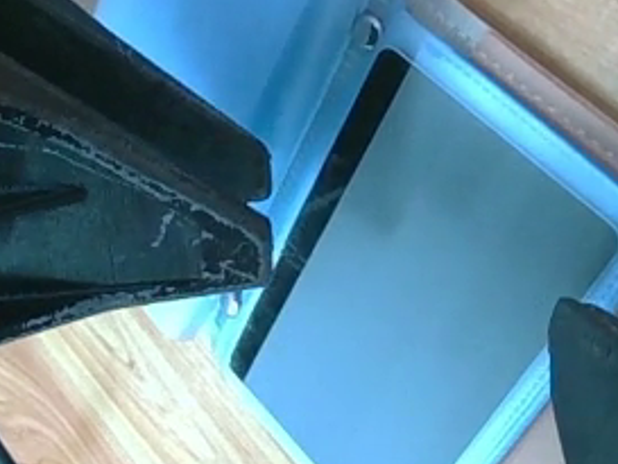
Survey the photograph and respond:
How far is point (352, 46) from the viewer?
0.18 metres

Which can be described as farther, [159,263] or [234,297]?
[234,297]

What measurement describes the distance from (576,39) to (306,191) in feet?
0.20

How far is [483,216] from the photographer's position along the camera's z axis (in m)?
0.17

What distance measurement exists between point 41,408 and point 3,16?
0.17 m

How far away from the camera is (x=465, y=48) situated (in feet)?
0.57

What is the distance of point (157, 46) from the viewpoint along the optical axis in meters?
0.21

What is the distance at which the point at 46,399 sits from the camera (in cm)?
29.7

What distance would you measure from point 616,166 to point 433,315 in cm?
4.4

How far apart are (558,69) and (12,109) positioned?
8.8 cm

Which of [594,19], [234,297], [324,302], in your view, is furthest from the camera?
[234,297]

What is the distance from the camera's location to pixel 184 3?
0.679 feet

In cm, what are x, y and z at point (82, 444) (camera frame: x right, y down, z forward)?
(-6.8, 6.3, 28.8)

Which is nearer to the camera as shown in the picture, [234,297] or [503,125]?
[503,125]

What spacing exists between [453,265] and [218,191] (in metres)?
0.04

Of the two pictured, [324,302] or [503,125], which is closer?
[503,125]

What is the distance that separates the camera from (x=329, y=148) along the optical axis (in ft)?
0.62

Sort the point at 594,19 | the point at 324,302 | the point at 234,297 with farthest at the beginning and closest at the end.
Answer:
1. the point at 234,297
2. the point at 324,302
3. the point at 594,19

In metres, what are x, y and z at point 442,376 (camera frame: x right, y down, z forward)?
(0.025, 0.027, 0.183)

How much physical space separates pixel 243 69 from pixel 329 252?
0.04 meters

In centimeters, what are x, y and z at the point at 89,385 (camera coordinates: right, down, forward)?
(-6.3, 4.4, 27.8)

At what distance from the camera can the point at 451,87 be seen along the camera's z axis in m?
0.17

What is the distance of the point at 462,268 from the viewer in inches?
6.92
